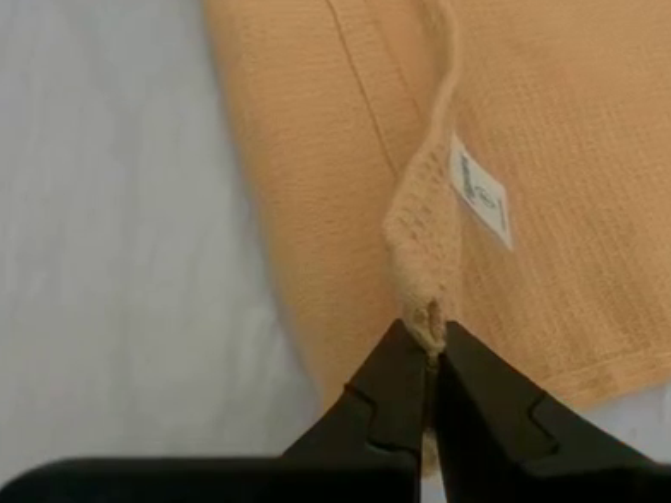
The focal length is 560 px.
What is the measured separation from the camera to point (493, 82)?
0.186 m

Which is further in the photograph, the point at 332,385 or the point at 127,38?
the point at 127,38

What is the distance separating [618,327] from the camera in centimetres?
16.7

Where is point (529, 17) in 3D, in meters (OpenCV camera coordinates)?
(0.070, -0.084, 0.194)

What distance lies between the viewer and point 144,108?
188 mm

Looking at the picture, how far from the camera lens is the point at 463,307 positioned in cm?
16.5

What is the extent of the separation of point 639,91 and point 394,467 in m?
0.201

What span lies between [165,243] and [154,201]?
0.015 m

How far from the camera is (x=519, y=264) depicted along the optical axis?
0.555 feet

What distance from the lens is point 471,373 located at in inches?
3.10

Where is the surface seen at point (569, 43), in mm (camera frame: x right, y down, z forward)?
(84, -75, 193)

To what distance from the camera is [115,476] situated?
3.6 centimetres

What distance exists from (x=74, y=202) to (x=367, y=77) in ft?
0.328

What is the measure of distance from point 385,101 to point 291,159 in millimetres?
37

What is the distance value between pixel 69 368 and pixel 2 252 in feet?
0.133

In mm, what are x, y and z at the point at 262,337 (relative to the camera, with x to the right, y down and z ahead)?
(-21, 26, 169)

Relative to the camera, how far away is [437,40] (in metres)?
0.189

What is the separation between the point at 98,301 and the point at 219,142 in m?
0.062

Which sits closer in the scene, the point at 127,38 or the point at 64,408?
the point at 64,408

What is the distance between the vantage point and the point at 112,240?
0.174 meters
